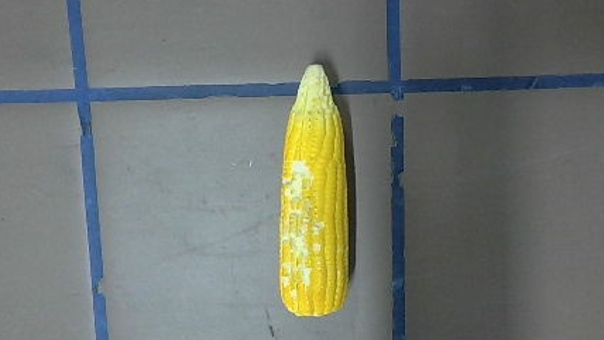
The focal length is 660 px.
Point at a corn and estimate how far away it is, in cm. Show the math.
Location: (312, 191)
Edge pixels: (313, 65), (313, 315)
Size in pixels = 315 - 65 = 250 px
True size ≈ 18.1 cm
Depth = focal length × true size / size in pixels = 660 × 18.1 / 250 = 47.8 cm
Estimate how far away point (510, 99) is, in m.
0.497
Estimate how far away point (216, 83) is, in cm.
49.8
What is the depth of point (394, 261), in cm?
52.5
